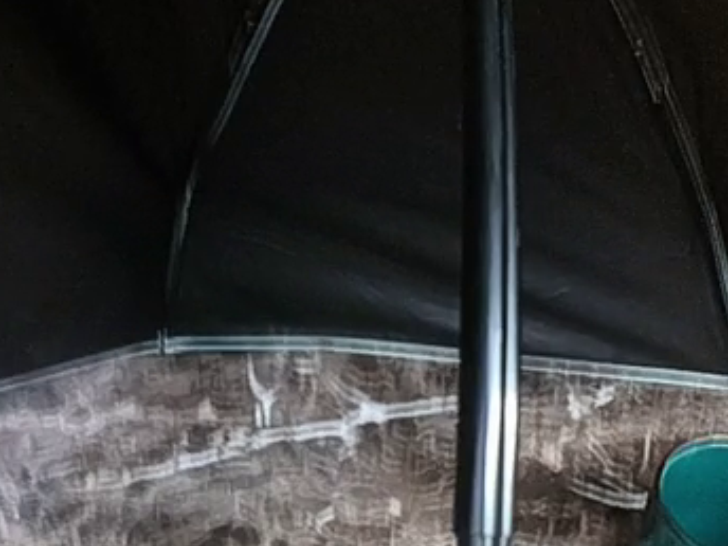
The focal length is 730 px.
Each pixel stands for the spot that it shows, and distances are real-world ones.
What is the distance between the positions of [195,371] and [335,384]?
3.87 inches

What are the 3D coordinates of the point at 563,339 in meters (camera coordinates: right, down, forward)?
(0.134, 0.043, 0.473)

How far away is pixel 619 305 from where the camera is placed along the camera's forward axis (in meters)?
0.454

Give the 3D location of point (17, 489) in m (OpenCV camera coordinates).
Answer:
(-0.201, 0.123, 0.375)

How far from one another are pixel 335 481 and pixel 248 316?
15.4 cm

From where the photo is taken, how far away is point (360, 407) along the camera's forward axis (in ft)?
1.518

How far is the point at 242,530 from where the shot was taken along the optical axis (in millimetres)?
360

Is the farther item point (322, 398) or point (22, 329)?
point (322, 398)

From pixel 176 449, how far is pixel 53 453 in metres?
0.078

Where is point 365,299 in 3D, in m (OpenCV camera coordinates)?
(0.001, 0.018, 0.495)

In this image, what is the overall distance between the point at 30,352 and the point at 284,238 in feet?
0.586

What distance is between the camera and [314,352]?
0.520m

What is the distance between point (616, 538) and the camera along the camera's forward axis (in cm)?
35.9

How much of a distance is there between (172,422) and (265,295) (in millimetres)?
111

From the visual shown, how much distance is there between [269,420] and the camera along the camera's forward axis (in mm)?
446

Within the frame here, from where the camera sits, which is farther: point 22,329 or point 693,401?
point 693,401

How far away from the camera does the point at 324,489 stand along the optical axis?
0.390 metres

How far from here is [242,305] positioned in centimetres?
50.2

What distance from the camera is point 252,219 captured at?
1.536 feet

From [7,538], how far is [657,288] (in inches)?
16.50
